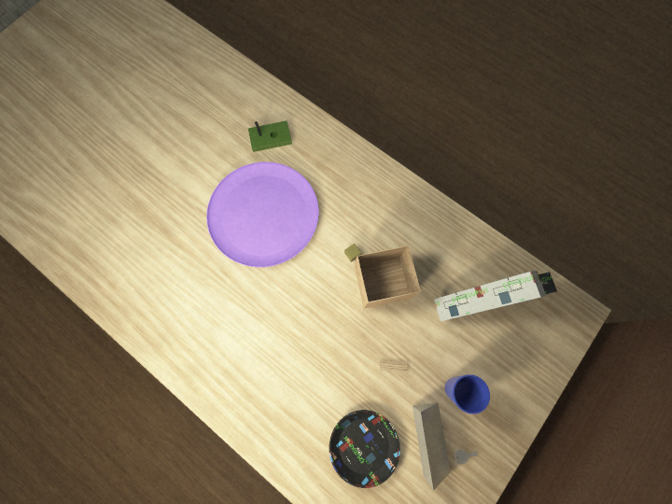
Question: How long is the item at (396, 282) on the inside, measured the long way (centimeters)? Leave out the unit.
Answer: 10.9

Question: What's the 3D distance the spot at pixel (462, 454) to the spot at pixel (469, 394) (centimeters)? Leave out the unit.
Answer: 12.2

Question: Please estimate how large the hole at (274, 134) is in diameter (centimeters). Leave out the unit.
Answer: 2.0

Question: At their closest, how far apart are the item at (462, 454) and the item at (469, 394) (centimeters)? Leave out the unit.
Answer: 9.4

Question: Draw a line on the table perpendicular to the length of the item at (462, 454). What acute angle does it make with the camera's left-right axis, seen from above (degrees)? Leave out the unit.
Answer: 80

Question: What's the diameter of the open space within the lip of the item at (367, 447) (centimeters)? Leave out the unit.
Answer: 14.1

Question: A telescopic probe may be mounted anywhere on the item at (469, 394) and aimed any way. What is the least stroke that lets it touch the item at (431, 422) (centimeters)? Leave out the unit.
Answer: 2.5

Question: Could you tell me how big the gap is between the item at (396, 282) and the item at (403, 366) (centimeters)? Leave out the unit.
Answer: 12.0

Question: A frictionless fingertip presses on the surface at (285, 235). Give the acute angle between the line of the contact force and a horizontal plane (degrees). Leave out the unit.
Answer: 90

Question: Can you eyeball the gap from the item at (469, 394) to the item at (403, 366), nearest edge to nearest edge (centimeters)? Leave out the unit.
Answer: 8.6

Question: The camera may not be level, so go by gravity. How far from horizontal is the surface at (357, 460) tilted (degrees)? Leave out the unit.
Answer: 0

